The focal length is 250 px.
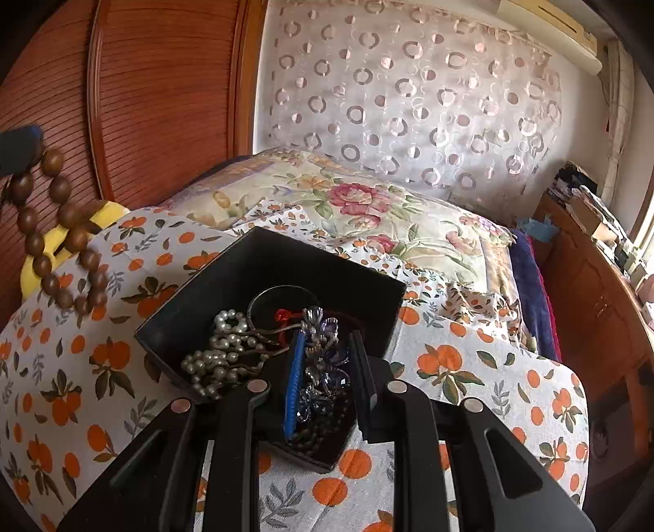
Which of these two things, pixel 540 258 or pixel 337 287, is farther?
pixel 540 258

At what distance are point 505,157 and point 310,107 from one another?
154.1 centimetres

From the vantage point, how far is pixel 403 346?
0.643ft

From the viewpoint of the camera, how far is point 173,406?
6.2cm

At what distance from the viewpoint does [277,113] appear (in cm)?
178.0

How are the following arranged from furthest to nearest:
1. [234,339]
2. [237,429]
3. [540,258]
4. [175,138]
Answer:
[540,258] → [175,138] → [234,339] → [237,429]

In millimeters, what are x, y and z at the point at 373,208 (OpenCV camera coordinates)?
(189, -266, 952)

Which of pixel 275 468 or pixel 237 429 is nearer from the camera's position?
pixel 237 429

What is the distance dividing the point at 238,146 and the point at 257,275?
4.007 ft

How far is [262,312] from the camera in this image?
0.195 metres

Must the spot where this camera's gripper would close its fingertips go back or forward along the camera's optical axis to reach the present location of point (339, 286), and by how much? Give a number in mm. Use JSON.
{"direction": "forward", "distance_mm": 59}

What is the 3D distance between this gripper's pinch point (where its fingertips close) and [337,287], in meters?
0.068

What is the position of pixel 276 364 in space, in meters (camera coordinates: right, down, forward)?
(-0.019, 0.035, 0.094)

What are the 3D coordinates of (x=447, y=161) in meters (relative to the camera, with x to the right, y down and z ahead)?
(0.907, -0.856, 1.581)

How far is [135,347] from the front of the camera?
0.157 metres

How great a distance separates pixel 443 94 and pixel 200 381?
1.977 metres

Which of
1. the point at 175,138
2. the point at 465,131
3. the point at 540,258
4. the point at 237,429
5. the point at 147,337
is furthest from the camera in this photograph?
the point at 465,131

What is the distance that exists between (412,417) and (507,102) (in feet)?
6.712

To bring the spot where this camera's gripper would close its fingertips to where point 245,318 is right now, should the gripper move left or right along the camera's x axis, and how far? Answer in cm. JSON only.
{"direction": "left", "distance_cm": 6.3}

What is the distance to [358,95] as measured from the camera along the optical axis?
150.0cm

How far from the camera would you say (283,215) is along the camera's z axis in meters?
0.790

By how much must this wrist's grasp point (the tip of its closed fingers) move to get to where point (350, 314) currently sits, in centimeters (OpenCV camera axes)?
(1.9, -0.6, 6.8)

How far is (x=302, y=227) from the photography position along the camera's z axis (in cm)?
78.0

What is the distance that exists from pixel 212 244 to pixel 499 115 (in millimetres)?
1965

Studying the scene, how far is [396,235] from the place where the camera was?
0.836 meters

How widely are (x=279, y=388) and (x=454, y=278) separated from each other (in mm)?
748

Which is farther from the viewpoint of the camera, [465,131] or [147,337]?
[465,131]
